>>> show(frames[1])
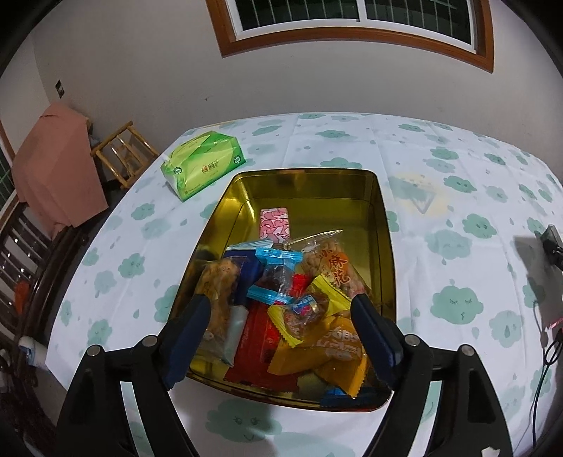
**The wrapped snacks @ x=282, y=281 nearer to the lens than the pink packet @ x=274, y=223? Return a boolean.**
True

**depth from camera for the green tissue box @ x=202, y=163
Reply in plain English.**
Roughly 32.5 cm from the viewpoint.

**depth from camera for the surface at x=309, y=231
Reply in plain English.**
Roughly 25.2 cm from the viewpoint.

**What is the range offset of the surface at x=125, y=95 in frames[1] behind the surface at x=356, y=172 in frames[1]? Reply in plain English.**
About 80.8 cm further away.

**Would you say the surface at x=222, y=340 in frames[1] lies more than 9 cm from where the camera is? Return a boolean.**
True

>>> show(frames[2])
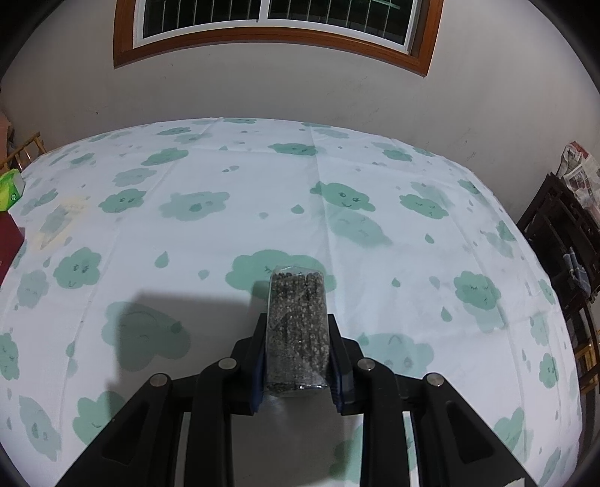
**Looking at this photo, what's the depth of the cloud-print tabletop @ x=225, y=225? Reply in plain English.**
It's about 18.0 cm away.

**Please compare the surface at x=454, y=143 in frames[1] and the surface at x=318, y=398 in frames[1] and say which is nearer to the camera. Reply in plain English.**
Going with the surface at x=318, y=398 in frames[1].

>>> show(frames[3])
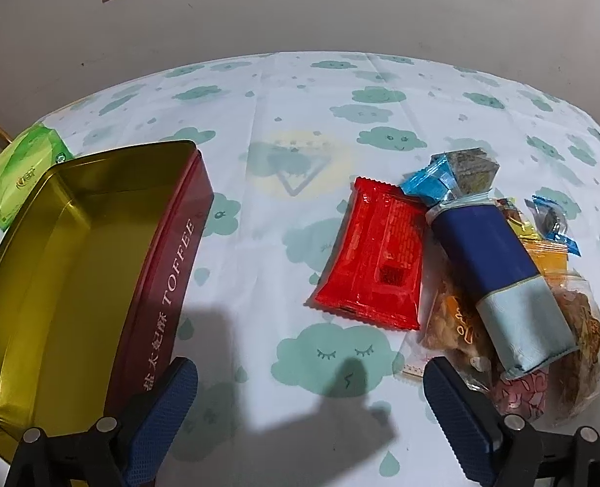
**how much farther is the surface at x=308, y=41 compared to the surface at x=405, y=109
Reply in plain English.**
About 62.2 cm further away.

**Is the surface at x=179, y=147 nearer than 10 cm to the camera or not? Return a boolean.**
False

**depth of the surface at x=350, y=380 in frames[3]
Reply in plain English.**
Roughly 14.9 cm.

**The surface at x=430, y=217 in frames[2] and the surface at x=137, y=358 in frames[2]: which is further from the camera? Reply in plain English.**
I think the surface at x=430, y=217 in frames[2].

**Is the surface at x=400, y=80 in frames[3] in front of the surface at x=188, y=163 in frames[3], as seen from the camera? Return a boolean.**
False

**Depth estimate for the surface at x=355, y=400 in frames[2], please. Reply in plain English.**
6.4 cm or so.

